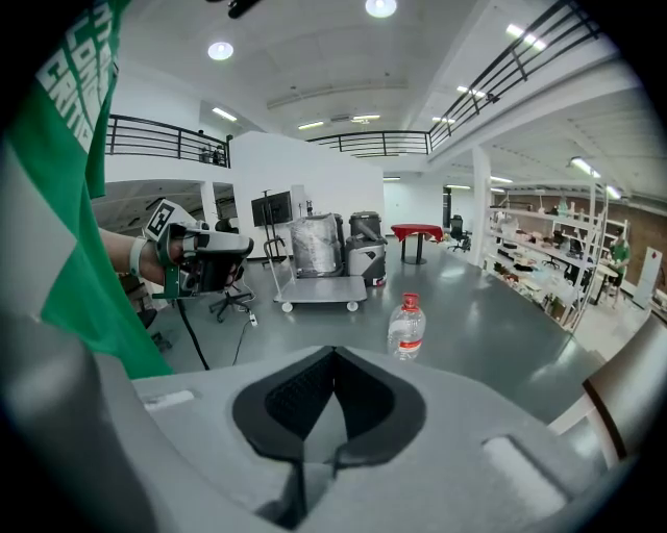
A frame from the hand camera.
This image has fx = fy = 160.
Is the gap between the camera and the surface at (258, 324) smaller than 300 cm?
Yes
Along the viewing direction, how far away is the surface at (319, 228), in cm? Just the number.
219.0
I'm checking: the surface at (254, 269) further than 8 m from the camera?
No
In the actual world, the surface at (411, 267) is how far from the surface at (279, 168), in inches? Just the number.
150.4
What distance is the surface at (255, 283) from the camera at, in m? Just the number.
2.846
